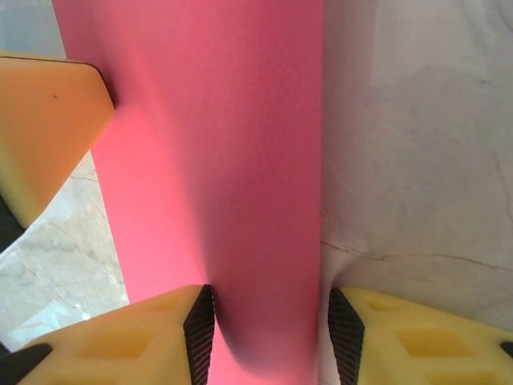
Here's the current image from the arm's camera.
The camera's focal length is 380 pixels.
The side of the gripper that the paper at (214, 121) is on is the left.
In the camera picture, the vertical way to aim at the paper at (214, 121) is up.
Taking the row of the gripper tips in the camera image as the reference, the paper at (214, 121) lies above it.
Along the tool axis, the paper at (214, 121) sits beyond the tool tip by 0.4 inches.
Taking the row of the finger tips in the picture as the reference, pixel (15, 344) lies below it.
